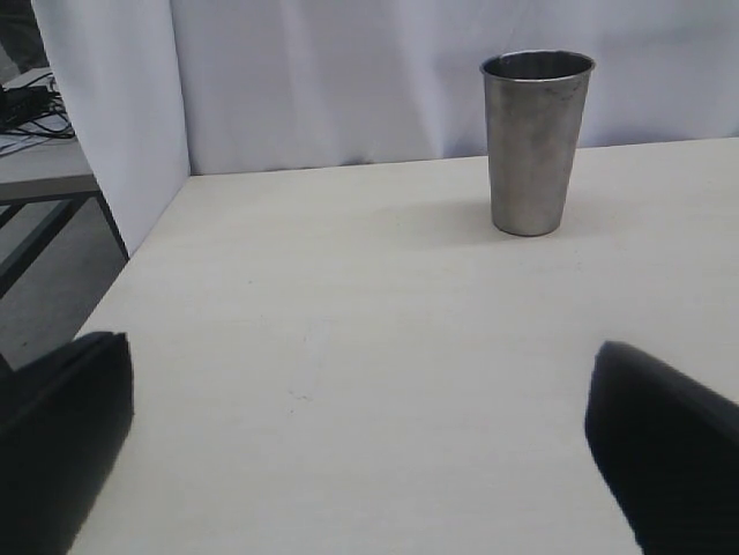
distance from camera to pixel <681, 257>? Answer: 0.464 m
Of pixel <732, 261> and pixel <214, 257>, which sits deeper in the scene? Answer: pixel <214, 257>
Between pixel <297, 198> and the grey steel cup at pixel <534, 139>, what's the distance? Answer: 0.275 m
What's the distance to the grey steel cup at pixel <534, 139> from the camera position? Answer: 0.459 m
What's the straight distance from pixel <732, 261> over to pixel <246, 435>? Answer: 0.390 m
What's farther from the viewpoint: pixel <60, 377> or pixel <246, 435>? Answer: pixel <246, 435>
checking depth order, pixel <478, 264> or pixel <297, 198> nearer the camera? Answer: pixel <478, 264>
